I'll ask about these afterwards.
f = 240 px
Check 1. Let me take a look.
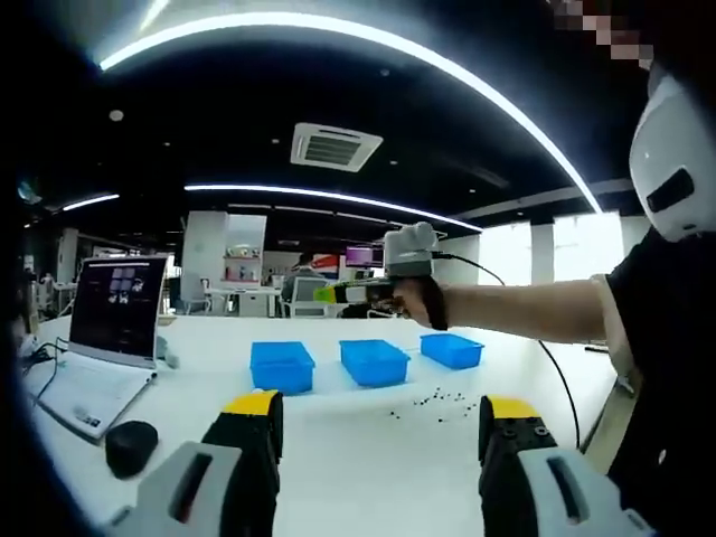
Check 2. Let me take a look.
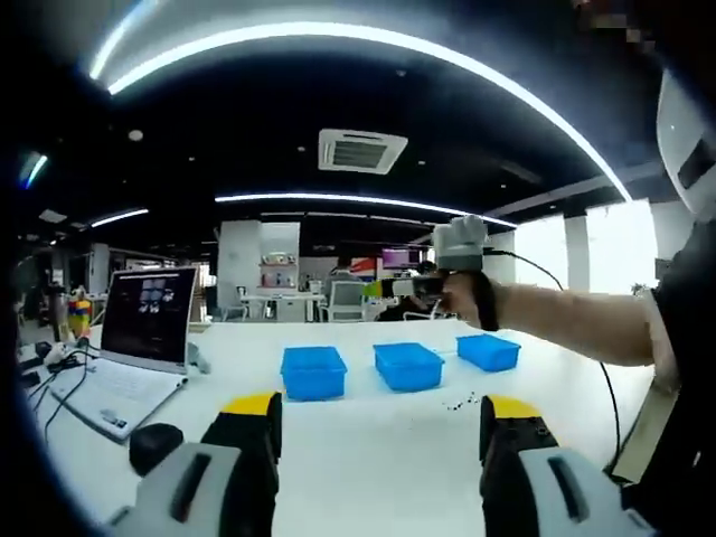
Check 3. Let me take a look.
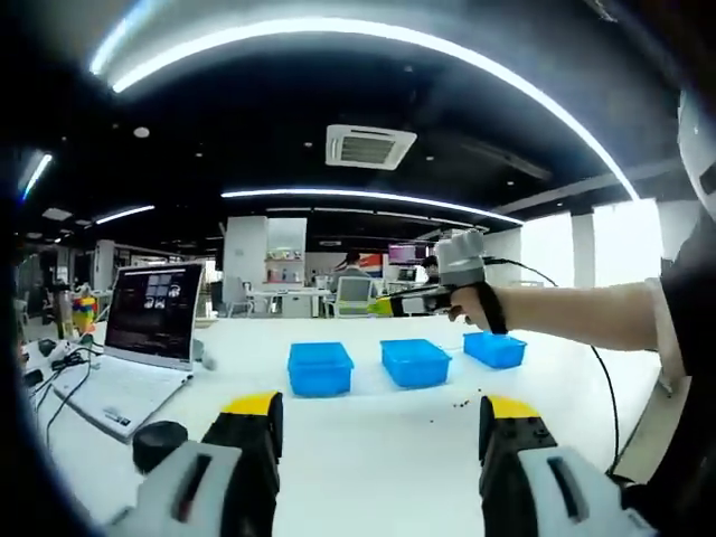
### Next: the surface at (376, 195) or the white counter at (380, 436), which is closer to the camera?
white counter at (380, 436)

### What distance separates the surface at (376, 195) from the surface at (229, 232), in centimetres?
297

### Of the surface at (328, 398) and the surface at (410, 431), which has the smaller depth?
surface at (410, 431)

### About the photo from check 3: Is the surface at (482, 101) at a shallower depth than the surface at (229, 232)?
Yes.

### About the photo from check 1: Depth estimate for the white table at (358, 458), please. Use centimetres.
22

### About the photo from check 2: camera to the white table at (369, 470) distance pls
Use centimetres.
21

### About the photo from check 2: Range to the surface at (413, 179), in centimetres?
316

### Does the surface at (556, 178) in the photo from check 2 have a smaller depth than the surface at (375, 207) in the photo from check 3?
Yes.

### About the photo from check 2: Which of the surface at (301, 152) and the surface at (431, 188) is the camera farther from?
surface at (431, 188)

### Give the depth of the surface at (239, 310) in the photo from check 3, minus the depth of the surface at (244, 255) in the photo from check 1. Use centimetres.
-111

